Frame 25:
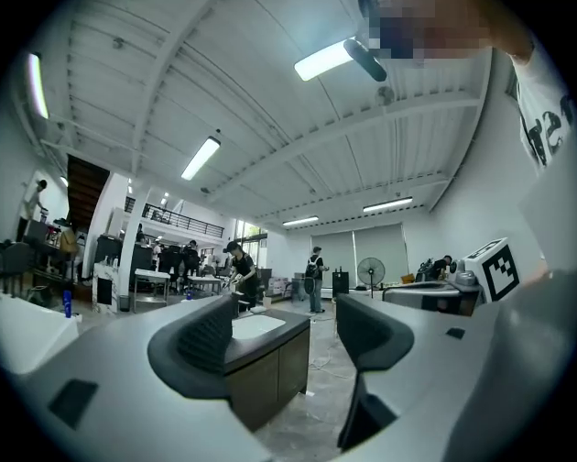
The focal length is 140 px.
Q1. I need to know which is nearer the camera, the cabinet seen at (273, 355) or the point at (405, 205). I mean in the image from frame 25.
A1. cabinet seen at (273, 355)

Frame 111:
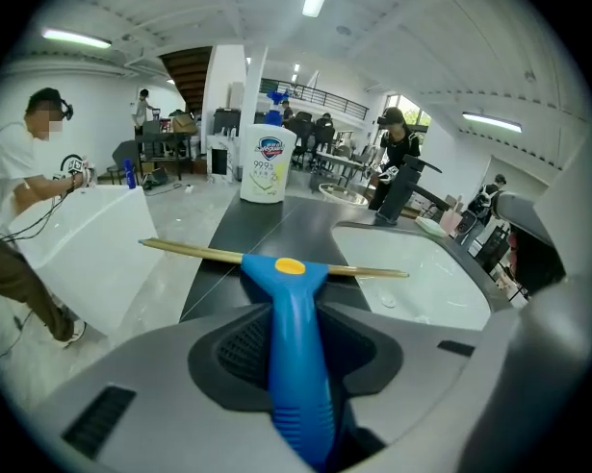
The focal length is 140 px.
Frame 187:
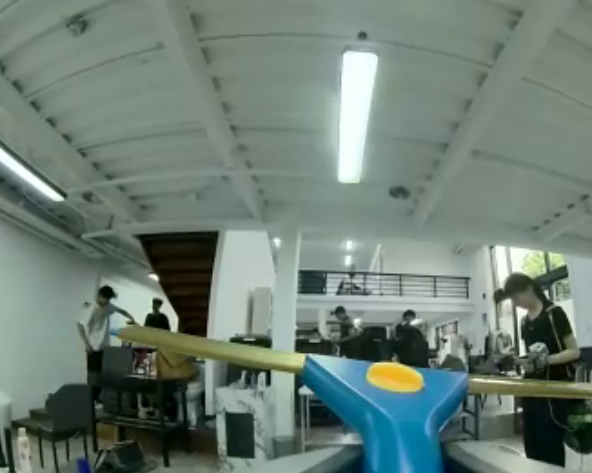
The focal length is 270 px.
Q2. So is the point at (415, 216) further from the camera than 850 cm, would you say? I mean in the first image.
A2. no

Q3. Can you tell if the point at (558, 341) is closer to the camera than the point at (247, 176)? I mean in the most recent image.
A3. yes

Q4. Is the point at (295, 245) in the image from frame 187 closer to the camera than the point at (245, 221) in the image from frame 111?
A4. no

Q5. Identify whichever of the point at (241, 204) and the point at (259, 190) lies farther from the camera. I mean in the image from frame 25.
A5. point at (241, 204)

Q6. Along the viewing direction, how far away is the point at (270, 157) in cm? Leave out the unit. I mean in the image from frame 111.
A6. 24

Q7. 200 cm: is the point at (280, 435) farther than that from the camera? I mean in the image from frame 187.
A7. yes

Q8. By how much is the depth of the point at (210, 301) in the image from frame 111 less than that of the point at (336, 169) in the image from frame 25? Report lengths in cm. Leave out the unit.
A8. 244

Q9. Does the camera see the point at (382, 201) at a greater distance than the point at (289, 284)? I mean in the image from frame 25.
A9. no

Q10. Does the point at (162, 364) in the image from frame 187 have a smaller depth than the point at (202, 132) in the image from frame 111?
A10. no

